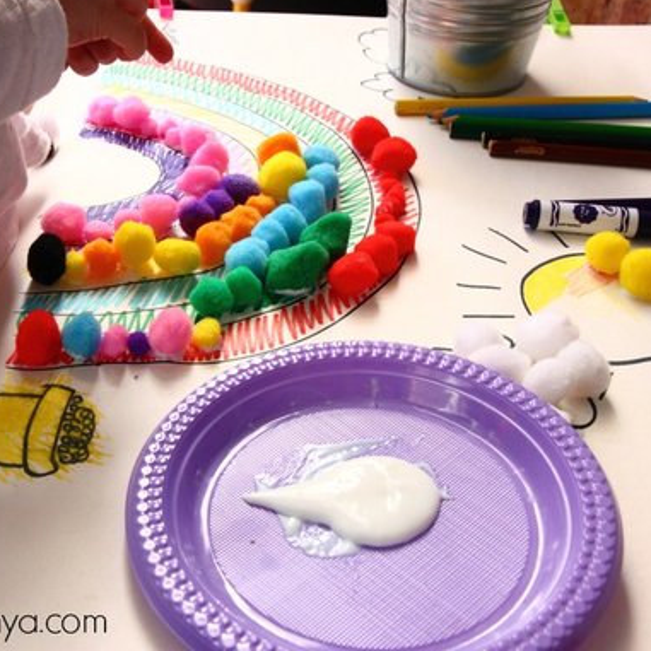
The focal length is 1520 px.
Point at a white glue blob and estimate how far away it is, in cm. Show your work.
Position in the image: (361, 501)
Edges: (243, 498), (439, 501)
Size in pixels = sqrt((439 - 243)^2 + (501 - 498)^2) = 196 px
Physical size ≈ 6.9 cm
Depth = focal length * physical size / size in pixels = 1520 * 6.9 / 196 = 53.5 cm
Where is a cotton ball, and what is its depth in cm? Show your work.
Position in the image: (503, 359)
Edges: (470, 352), (528, 368)
Size in pixels = sqrt((528 - 470)^2 + (368 - 352)^2) = 60 px
Physical size ≈ 2.3 cm
Depth = focal length * physical size / size in pixels = 1520 * 2.3 / 60 = 58.3 cm
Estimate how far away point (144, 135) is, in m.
0.779
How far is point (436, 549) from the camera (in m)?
0.520
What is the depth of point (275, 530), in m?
0.531
